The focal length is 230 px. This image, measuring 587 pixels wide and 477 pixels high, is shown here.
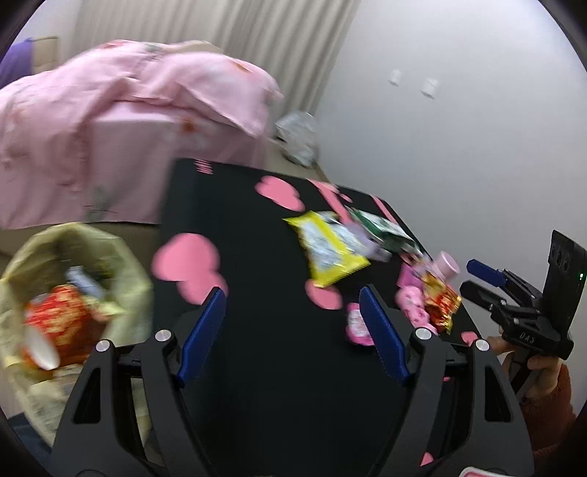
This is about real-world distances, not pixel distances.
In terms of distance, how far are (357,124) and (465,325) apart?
1.386m

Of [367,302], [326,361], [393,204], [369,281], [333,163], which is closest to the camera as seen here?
[367,302]

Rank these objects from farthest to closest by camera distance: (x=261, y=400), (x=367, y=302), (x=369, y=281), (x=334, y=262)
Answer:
(x=369, y=281), (x=334, y=262), (x=261, y=400), (x=367, y=302)

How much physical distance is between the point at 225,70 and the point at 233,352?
1.404ft

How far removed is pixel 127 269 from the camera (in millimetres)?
189

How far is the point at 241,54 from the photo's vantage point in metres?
1.506

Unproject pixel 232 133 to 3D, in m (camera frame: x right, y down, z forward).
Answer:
(-0.111, -0.192, 0.387)

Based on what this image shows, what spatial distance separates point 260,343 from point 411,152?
1.083 m

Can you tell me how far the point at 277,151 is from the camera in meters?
1.905

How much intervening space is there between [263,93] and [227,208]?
0.248 metres

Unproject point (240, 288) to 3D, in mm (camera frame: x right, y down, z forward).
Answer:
(-50, 53, 212)

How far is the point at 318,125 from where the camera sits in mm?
1881

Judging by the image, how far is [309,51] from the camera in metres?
1.604

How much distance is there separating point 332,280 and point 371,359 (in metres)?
0.102

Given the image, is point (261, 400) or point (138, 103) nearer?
point (261, 400)

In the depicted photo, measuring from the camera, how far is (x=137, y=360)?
5.8 cm

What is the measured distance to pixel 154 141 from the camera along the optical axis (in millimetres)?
350

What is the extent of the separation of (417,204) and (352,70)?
1.257 m

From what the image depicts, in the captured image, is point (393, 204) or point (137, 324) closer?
point (137, 324)

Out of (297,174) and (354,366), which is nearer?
(354,366)

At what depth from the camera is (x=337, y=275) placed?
24.8 cm

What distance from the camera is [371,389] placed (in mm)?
175

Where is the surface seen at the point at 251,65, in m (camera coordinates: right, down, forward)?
(-0.085, -0.361, 0.376)
